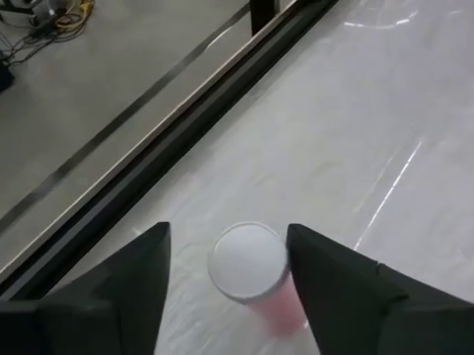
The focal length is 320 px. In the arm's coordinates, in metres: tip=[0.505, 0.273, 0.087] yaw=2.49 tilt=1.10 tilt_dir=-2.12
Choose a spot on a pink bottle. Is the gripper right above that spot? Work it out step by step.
Pink bottle: pixel (253, 271)
Spot straight below the gripper: (231, 240)
Error right in the image ~ 0.006 m
Error up in the image ~ -0.013 m
Image right, in the arm's axes = (cos(yaw), sin(yaw)) = (cos(2.49), sin(2.49)) = (-0.795, 0.606)
Image up, in the arm's axes = (-sin(yaw), cos(yaw)) = (-0.606, -0.795)
Move = error right * image right + error up * image up = 0.006 * (-0.795, 0.606) + (-0.013) * (-0.606, -0.795) = (0.003, 0.014) m
Goal = tip + move = (0.505, 0.273) + (0.003, 0.014) = (0.508, 0.287) m
Length of the move = sqrt(0.003**2 + 0.014**2) = 0.014 m
Lined up (within 0.02 m)? 0.014 < 0.02, so yes
